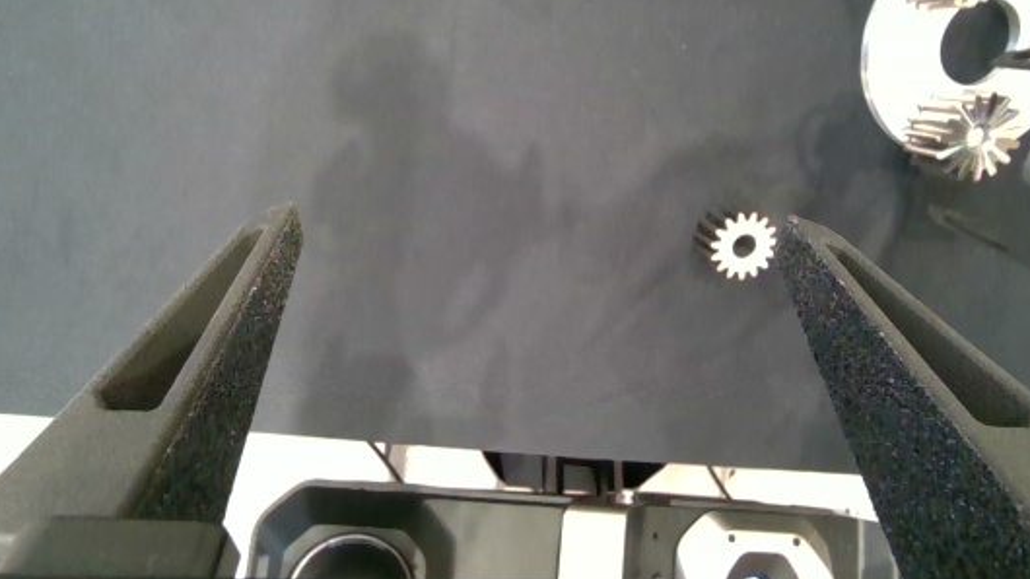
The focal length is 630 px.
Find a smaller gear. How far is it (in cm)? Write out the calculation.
Position in the image: (735, 238)
Opposite edges: (736, 214), (736, 278)
Size in the image = 278 - 214 = 64 px
Real size ≈ 3.9 cm
Distance = focal length * real size / size in the image = 630 * 3.9 / 64 = 38.4 cm
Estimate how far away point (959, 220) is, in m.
0.414
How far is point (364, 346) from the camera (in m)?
0.398
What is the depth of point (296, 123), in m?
0.354
